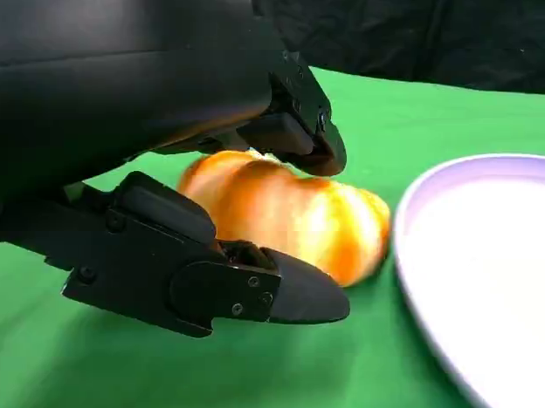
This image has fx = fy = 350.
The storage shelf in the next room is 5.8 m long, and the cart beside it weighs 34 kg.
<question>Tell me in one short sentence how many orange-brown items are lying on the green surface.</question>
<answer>There is one orange-brown item on the green surface.</answer>
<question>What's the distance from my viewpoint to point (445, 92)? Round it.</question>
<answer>37 cm</answer>
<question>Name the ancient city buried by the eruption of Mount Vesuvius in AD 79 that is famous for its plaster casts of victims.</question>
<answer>Pompeii</answer>
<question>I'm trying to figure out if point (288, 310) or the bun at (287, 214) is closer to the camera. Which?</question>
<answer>Point (288, 310)</answer>
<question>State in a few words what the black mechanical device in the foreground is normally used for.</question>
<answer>gripping and picking up objects</answer>
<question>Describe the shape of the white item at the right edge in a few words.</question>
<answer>round with a curved rim</answer>
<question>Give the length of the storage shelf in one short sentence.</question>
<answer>The storage shelf is 5.8 m long.</answer>
